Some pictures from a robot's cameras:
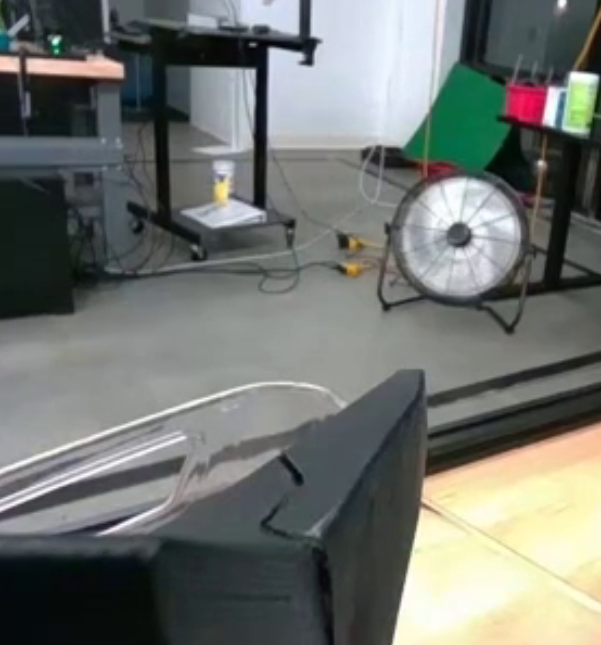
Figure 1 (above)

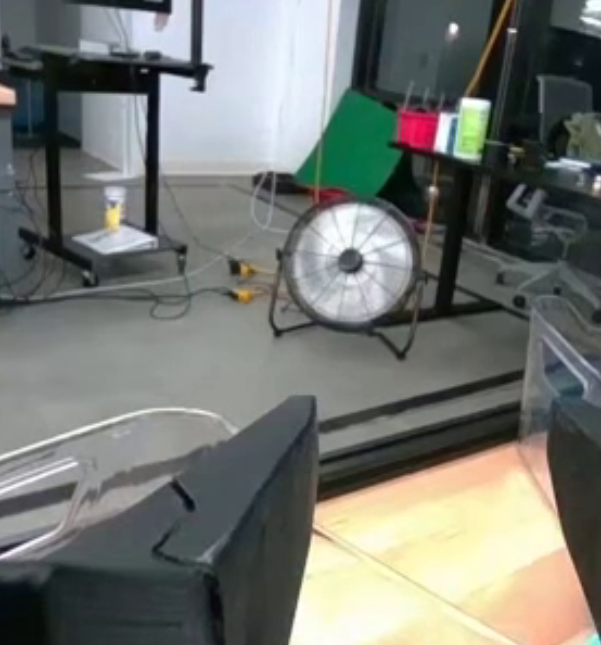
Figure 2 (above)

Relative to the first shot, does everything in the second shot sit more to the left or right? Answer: left
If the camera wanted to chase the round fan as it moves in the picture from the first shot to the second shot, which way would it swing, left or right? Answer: left
